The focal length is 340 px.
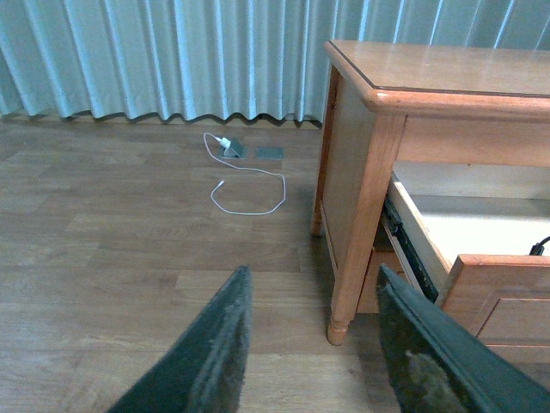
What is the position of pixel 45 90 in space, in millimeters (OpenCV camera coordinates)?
(-1064, -561, 1580)

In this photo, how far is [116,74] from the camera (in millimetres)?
1522

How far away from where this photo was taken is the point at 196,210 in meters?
1.07

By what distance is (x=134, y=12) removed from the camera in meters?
1.40

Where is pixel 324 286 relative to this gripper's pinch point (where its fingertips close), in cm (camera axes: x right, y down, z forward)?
(11.1, 15.8, 72.5)

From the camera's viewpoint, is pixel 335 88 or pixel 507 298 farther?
pixel 335 88

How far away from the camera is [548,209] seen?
0.56 meters

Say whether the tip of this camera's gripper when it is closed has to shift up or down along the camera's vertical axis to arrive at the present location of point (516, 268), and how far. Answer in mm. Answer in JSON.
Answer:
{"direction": "down", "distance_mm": 27}

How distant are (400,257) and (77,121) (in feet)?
5.54

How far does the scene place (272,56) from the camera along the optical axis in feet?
4.98

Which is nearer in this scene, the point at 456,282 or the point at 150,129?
the point at 456,282

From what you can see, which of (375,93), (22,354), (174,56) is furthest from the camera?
(174,56)

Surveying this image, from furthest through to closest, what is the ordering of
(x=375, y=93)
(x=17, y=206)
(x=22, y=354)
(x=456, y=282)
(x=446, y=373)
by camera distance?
(x=17, y=206) > (x=22, y=354) > (x=375, y=93) > (x=456, y=282) > (x=446, y=373)

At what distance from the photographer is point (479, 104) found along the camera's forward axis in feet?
1.26

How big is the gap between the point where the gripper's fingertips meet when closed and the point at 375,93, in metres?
0.34

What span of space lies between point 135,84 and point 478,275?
163.9 centimetres

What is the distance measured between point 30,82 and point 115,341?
145.5 cm

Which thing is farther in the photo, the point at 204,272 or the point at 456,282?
the point at 204,272

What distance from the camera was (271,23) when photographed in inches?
56.99

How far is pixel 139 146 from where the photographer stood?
142.6 centimetres

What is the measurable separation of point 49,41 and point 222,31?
741mm

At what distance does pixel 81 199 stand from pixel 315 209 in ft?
2.44

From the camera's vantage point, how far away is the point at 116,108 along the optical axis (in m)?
1.62

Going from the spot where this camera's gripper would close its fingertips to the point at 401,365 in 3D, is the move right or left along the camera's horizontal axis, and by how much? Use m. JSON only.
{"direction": "right", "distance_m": 0.021}

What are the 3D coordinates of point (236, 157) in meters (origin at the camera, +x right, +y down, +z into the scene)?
(-0.153, -0.220, 1.388)

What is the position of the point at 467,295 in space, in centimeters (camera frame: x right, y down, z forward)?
(17.4, 7.6, 30.7)

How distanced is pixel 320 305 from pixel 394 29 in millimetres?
1211
